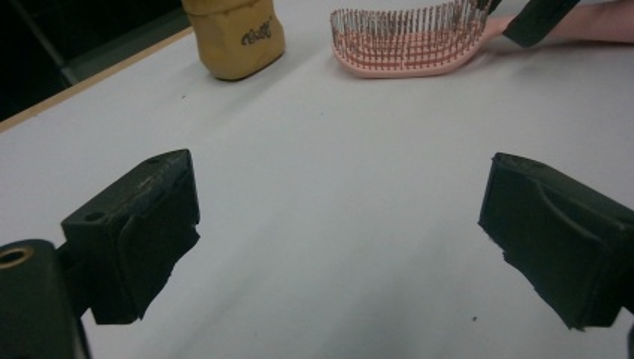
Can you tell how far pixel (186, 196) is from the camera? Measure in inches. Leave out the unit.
3.5
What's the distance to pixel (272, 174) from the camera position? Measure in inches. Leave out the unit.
7.9
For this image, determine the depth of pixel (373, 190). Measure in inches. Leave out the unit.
7.0
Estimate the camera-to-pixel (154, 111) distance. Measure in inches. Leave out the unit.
11.5
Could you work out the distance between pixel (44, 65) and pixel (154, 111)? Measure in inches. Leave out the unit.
57.1
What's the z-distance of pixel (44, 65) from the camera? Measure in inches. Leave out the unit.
51.4
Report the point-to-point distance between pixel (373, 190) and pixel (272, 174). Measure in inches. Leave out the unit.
2.5
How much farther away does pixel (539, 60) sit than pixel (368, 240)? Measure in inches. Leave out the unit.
3.2
